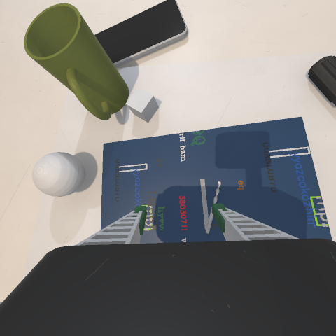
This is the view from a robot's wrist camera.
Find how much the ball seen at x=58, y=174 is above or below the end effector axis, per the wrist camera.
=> That's 17 millimetres up, gripper frame.
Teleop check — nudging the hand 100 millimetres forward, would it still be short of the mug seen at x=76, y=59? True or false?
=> false
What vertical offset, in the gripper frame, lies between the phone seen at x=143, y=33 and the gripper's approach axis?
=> Looks like 211 millimetres up.
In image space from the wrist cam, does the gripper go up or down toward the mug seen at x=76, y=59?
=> Up in the wrist-cam view.
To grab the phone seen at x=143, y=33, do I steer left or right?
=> Looks like left.
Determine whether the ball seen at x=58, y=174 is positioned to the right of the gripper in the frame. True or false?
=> false
